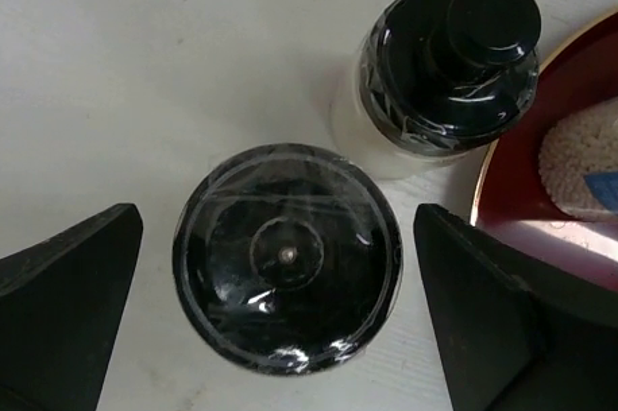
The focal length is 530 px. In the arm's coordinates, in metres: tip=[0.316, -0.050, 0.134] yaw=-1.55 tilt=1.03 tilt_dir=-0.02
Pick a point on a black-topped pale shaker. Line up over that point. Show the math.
Black-topped pale shaker: at (286, 256)
Spot straight below the gripper: (275, 216)
Gap right in the picture ≈ 0.003 m
Gap up in the picture ≈ -0.010 m
Picture right, in the arm's axes = (cos(yaw), sin(yaw)) = (cos(-1.55), sin(-1.55)) = (0.021, -1.000)
Picture up, in the arm's axes = (-sin(yaw), cos(yaw)) = (1.000, 0.021)
Move = gap right * picture right + gap up * picture up = 0.003 * (0.021, -1.000) + (-0.010) * (1.000, 0.021) = (-0.010, -0.003) m
Goal = tip + move = (0.316, -0.050) + (-0.010, -0.003) = (0.306, -0.053) m
Distance to move = sqrt((-0.010)^2 + (-0.003)^2) = 0.010 m
Lined up already (within 0.02 m)? 0.010 < 0.02, so yes
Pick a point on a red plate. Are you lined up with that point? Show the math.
Red plate: at (503, 171)
Spot straight below the gripper: (275, 216)
Gap right in the picture ≈ 0.122 m
Gap up in the picture ≈ 0.027 m
Picture right, in the arm's axes = (cos(yaw), sin(yaw)) = (cos(-1.55), sin(-1.55)) = (0.021, -1.000)
Picture up, in the arm's axes = (-sin(yaw), cos(yaw)) = (1.000, 0.021)
Move = gap right * picture right + gap up * picture up = 0.122 * (0.021, -1.000) + 0.027 * (1.000, 0.021) = (0.030, -0.121) m
Goal = tip + move = (0.316, -0.050) + (0.030, -0.121) = (0.346, -0.171) m
Distance to move = sqrt(0.030^2 + (-0.121)^2) = 0.125 m
Lined up (within 0.02 m)? 0.125 >= 0.02, so no
